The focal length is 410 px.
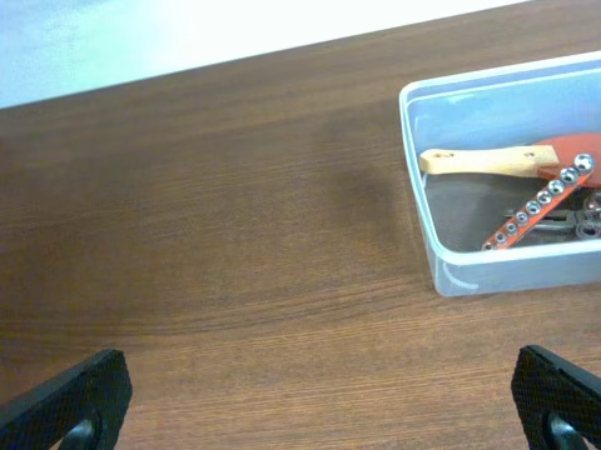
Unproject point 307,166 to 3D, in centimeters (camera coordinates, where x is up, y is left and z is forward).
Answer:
(6.7, -0.8, 46.8)

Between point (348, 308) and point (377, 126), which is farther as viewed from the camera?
point (377, 126)

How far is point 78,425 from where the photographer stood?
80 mm

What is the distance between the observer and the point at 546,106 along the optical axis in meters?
0.379

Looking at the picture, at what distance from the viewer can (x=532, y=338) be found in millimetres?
322

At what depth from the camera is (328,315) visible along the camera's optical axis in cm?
36.9

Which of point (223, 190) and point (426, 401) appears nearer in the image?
point (426, 401)

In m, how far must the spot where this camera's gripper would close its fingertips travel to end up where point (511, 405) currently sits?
0.279

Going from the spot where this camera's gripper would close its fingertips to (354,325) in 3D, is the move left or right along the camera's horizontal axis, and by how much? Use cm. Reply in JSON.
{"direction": "right", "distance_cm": 4.4}

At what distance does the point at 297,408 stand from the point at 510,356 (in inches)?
7.02

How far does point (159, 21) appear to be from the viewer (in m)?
0.560

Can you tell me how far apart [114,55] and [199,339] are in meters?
0.444

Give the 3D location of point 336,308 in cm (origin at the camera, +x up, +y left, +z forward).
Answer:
(-7.6, -3.3, 37.2)

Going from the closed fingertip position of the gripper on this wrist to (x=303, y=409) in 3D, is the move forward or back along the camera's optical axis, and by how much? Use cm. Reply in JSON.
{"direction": "forward", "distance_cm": 23.7}

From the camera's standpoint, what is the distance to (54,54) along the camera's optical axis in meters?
0.590

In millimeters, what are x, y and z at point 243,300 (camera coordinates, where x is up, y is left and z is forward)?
(-73, 54, 395)

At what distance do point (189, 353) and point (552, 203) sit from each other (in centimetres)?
35.3

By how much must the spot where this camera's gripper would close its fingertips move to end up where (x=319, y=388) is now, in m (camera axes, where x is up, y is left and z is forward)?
(-0.102, -0.012, 0.242)

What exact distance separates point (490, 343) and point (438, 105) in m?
0.217

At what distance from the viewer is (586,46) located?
1.576 ft

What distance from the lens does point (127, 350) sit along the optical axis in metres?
0.393

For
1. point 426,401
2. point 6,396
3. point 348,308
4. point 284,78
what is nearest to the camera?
point 426,401

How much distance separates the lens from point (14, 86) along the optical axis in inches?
24.74

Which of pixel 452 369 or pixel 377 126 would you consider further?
pixel 377 126

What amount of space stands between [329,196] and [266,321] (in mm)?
149

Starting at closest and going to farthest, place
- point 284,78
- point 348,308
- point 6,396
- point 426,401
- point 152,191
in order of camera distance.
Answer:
point 426,401 → point 348,308 → point 6,396 → point 152,191 → point 284,78

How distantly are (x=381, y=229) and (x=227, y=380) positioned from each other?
20.1 centimetres
